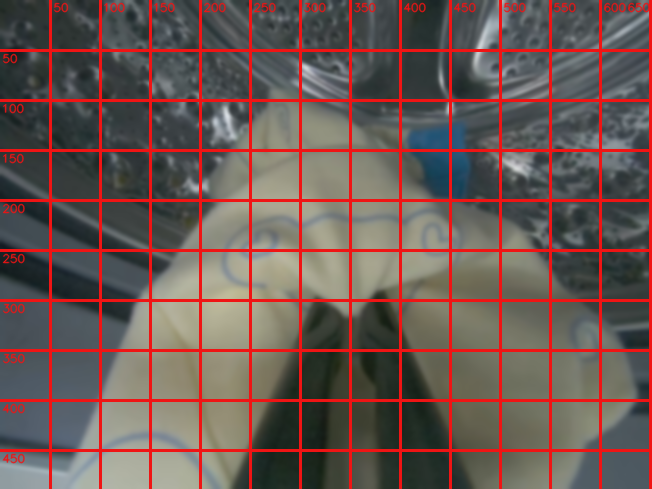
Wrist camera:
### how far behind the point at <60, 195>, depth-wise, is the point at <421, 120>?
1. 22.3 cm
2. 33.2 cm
1

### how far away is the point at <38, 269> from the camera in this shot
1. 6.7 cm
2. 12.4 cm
2

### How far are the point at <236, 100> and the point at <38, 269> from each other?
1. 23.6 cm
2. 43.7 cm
1

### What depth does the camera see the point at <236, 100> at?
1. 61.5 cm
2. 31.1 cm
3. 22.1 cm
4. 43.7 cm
2

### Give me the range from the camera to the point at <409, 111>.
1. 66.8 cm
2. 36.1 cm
2

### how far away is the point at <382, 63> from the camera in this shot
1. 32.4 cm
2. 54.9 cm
1

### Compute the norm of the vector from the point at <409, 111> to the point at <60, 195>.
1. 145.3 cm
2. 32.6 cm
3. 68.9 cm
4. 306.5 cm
2

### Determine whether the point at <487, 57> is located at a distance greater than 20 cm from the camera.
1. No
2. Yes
2

